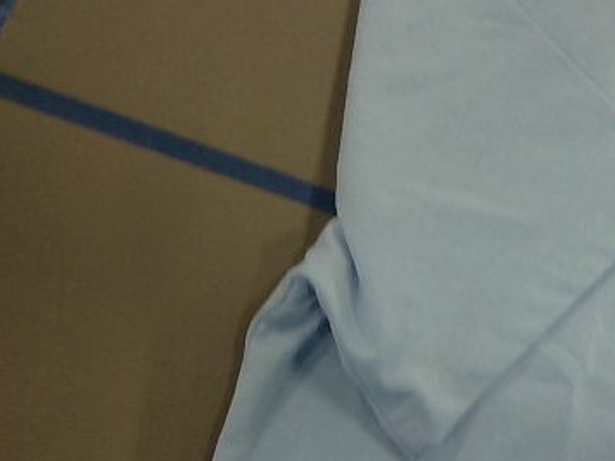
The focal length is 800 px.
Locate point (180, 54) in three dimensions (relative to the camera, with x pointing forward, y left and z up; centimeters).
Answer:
(34.6, 5.3, 7.4)

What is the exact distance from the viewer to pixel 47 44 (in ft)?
1.113

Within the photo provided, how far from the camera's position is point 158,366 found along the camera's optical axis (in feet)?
1.010

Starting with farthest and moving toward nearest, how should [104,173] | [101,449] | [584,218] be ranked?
1. [584,218]
2. [104,173]
3. [101,449]

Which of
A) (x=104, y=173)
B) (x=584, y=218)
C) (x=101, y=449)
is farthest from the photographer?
(x=584, y=218)

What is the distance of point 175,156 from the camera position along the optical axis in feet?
1.091

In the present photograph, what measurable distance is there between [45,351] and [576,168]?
0.768ft

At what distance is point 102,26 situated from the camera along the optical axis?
0.344 meters

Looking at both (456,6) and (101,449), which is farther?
(456,6)

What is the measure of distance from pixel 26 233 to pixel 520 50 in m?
0.229

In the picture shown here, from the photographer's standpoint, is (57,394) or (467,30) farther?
(467,30)

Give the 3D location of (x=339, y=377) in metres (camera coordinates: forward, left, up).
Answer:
(0.315, -0.013, -0.058)

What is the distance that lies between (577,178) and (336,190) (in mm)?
112

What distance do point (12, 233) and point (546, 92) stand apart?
0.775ft

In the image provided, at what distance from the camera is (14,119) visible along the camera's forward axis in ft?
1.077

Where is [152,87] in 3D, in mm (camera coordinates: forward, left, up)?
(340, 63, 59)

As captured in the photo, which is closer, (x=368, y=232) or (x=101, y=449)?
(x=101, y=449)

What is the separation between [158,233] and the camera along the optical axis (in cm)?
32.2

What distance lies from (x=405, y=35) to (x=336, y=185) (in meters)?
0.081

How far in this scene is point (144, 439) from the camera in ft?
0.983

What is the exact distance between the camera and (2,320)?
0.306 meters

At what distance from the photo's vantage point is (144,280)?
31.7 cm

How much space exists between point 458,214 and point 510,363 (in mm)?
66
